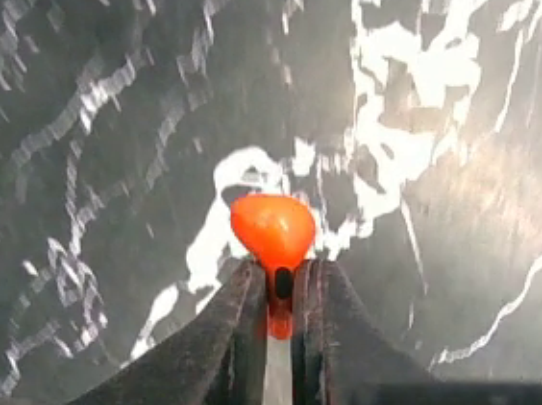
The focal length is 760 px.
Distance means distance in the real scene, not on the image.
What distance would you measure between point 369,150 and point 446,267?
0.156 ft

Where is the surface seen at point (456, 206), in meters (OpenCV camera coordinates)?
(0.063, 0.001, 0.253)

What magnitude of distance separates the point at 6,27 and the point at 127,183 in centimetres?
7.1

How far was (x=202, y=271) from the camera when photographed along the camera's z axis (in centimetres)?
26.3

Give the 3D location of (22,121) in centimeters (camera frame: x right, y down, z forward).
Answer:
(-8.7, -2.9, 27.3)

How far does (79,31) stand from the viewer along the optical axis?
271mm

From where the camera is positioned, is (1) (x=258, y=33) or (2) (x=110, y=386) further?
(1) (x=258, y=33)

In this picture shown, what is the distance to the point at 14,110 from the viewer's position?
273mm

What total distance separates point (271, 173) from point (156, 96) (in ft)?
0.160

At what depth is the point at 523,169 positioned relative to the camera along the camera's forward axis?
251 millimetres

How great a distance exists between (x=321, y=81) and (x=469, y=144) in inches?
2.17

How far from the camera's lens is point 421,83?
256 millimetres

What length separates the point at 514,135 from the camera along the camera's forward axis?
0.251 meters

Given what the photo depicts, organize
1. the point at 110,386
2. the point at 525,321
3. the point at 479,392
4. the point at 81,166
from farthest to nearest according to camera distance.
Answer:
the point at 81,166, the point at 525,321, the point at 110,386, the point at 479,392

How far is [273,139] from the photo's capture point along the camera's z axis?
0.261 m

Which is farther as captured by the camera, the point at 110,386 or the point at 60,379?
the point at 60,379

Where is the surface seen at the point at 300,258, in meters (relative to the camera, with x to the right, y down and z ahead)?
(0.006, 0.010, 0.143)

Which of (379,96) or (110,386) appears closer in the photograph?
(110,386)

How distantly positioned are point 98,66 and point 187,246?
0.071 metres

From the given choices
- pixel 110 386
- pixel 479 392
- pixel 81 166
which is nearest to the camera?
pixel 479 392

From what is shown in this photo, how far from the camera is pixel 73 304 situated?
26.9 centimetres

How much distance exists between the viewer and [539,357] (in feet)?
0.815

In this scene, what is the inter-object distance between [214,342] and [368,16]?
0.603ft
